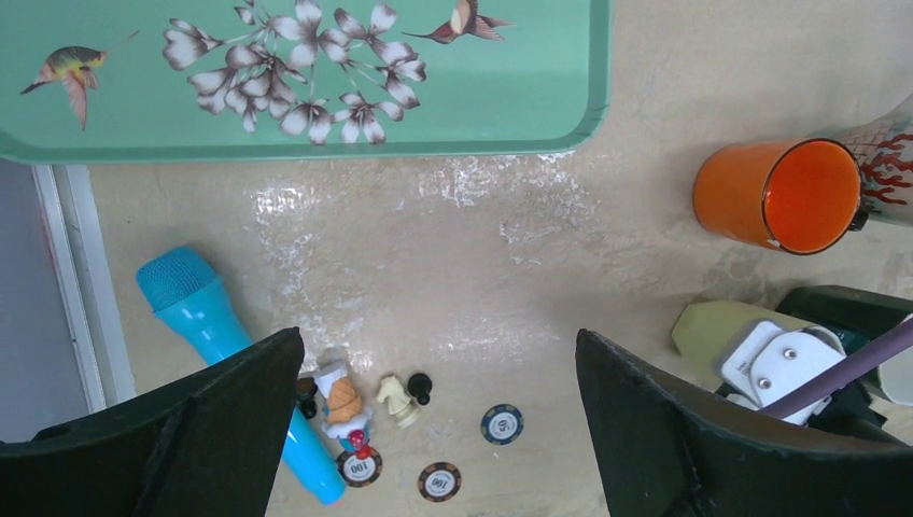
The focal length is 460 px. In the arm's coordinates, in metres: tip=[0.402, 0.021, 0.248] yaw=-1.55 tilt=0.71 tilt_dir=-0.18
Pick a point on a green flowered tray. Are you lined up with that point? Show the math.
Green flowered tray: at (169, 80)
Spot straight below the gripper: (402, 250)
Gap right in the picture ≈ -0.161 m
Gap up in the picture ≈ 0.123 m
Picture right, in the arm's axes = (cos(yaw), sin(yaw)) = (cos(-1.55), sin(-1.55)) = (0.021, -1.000)
Picture up, in the arm's axes = (-sin(yaw), cos(yaw)) = (1.000, 0.021)
Move = gap right · picture right + gap up · picture up = -0.161 · (0.021, -1.000) + 0.123 · (1.000, 0.021) = (0.120, 0.164) m
Goal = tip + move = (0.402, 0.021) + (0.120, 0.164) = (0.522, 0.185) m
Distance to move = √(0.120² + 0.164²) = 0.203 m
Lined up (within 0.02 m)? 0.203 ≥ 0.02, so no
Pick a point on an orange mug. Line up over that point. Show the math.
Orange mug: at (784, 194)
Spot straight below the gripper: (402, 250)
Gap right in the picture ≈ 0.336 m
Gap up in the picture ≈ 0.047 m
Picture right, in the arm's axes = (cos(yaw), sin(yaw)) = (cos(-1.55), sin(-1.55)) = (0.021, -1.000)
Picture up, in the arm's axes = (-sin(yaw), cos(yaw)) = (1.000, 0.021)
Move = gap right · picture right + gap up · picture up = 0.336 · (0.021, -1.000) + 0.047 · (1.000, 0.021) = (0.054, -0.335) m
Goal = tip + move = (0.402, 0.021) + (0.054, -0.335) = (0.456, -0.314) m
Distance to move = √(0.054² + (-0.335)²) = 0.339 m
Already lined up (within 0.02 m)? 0.339 ≥ 0.02, so no
